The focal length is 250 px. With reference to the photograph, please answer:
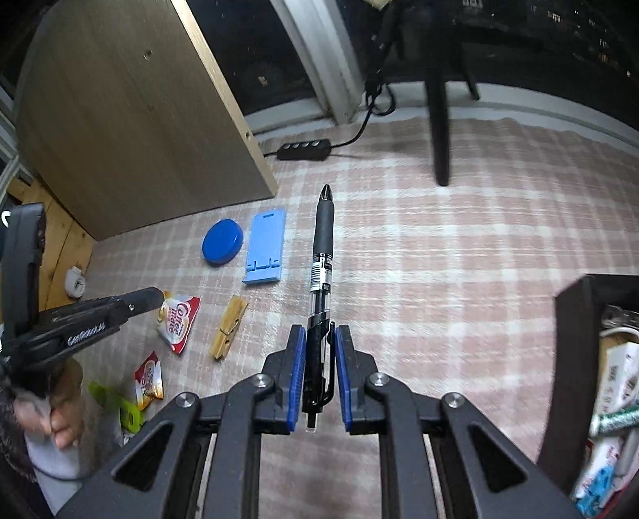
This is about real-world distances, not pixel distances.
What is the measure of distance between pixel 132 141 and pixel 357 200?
27.7 cm

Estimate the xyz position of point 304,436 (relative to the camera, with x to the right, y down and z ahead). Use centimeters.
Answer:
(-1.2, 13.7, 15.8)

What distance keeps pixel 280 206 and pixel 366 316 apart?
0.152 meters

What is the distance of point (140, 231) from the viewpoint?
384mm

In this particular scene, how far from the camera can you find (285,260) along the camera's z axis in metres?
0.233

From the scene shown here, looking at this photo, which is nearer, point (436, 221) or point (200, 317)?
point (436, 221)

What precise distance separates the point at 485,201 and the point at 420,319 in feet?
0.413

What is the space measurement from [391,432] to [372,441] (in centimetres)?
12.4

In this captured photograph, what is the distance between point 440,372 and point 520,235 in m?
0.135

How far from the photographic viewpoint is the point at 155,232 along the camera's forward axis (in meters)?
0.355

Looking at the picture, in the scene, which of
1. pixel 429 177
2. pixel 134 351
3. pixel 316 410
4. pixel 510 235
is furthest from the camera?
pixel 134 351

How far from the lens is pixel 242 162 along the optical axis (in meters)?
0.239

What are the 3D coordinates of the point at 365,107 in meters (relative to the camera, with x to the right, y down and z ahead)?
(0.061, -0.201, 0.283)

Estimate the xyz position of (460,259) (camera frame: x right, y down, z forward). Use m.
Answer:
(0.112, 0.000, 0.177)

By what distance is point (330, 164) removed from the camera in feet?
0.877

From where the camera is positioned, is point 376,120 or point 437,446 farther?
point 376,120

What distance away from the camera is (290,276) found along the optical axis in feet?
0.730

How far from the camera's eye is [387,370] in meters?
0.163

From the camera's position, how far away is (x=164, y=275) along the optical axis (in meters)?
0.297

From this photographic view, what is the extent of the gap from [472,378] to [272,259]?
0.640ft

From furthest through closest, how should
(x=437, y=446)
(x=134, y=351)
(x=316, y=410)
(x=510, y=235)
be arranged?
(x=134, y=351), (x=510, y=235), (x=316, y=410), (x=437, y=446)

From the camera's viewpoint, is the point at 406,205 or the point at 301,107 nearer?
the point at 406,205

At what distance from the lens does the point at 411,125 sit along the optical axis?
0.840 feet
